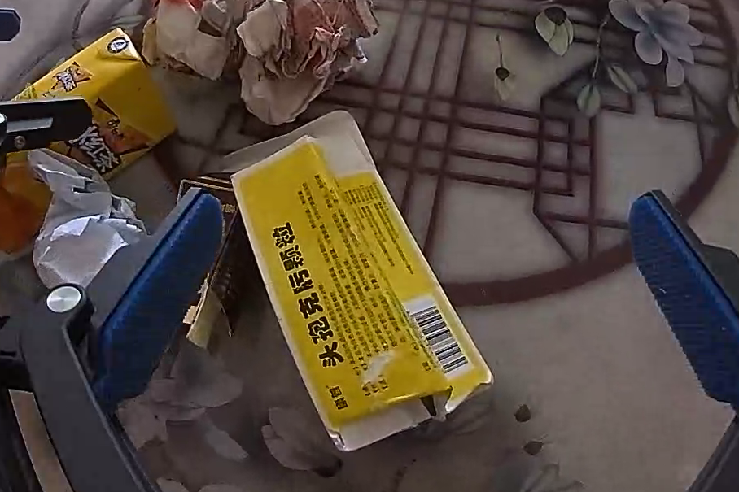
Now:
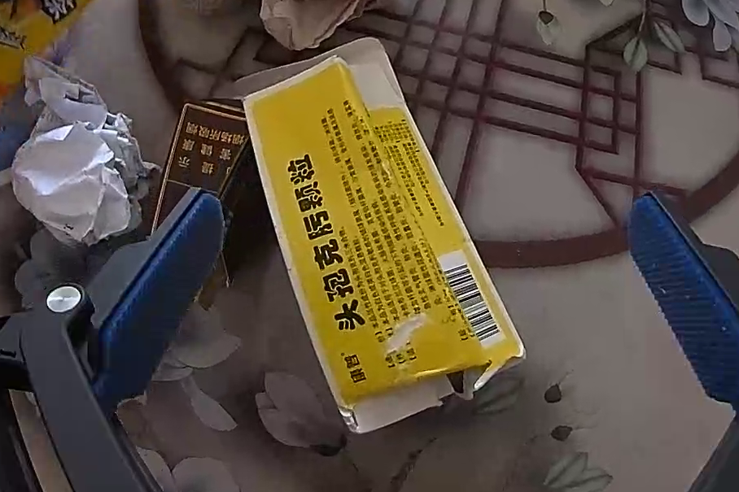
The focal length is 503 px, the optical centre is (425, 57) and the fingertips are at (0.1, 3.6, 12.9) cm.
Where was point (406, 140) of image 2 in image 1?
[376, 200]
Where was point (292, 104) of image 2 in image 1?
[272, 180]
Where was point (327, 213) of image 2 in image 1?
[307, 271]
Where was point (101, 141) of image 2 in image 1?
[112, 231]
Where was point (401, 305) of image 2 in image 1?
[373, 344]
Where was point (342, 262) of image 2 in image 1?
[322, 311]
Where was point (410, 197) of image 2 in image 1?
[380, 251]
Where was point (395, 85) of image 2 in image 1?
[365, 151]
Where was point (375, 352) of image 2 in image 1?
[354, 383]
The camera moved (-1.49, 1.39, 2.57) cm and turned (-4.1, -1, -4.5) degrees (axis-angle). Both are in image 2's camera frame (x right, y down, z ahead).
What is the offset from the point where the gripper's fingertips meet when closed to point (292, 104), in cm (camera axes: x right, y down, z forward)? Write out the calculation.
In image 1: (272, 180)
Lens distortion: too large to triangulate
Depth: about 16.5 cm
Right of the camera = (x - centre x) * depth / focal length = (292 - 425) * 16.5 / 503 = -4.4 cm
Down from the camera = (y - centre y) * depth / focal length = (104 - 57) * 16.5 / 503 = 1.5 cm
Offset = (right, down, depth) - fingertips = (-4.4, 1.5, 16.5) - (0.1, 3.6, 12.9) = (-4.5, -2.1, 3.6) cm
If I closed now, would that point be between the fingertips? no
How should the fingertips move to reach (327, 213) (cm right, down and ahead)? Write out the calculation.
In image 1: (307, 271)
Lens distortion: too large to triangulate
Depth: about 14.4 cm
Right of the camera: about -3.0 cm
Down from the camera: about 4.7 cm
Offset = (right, down, depth) - fingertips = (-3.0, 4.7, 14.4) - (0.1, 3.6, 12.9) = (-3.1, 1.1, 1.5) cm
If I closed now, would that point be between the fingertips? maybe
